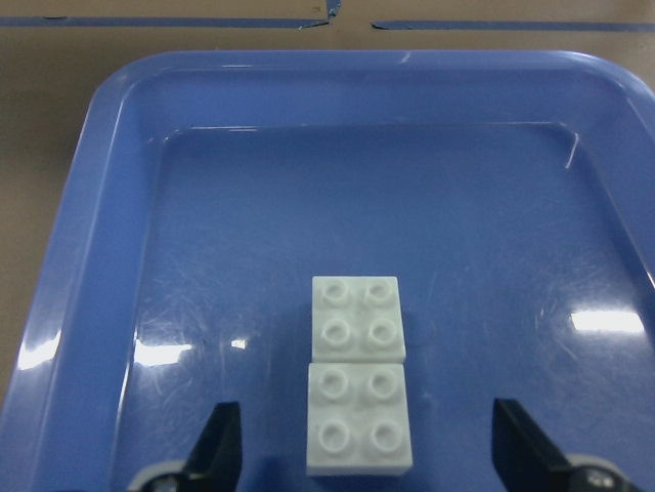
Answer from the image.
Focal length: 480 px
how far apart pixel column 380, row 468 and pixel column 157, row 467
Answer in mm.
Answer: 72mm
How far from pixel column 178, row 157 is pixel column 330, row 114, in mm?
Answer: 79mm
Give me the range from the camera to pixel column 514, row 296. Answer in mm.
Answer: 199mm
Estimate the real-world distance between pixel column 514, row 296 and pixel column 501, row 384. Answer in mm.
Answer: 39mm
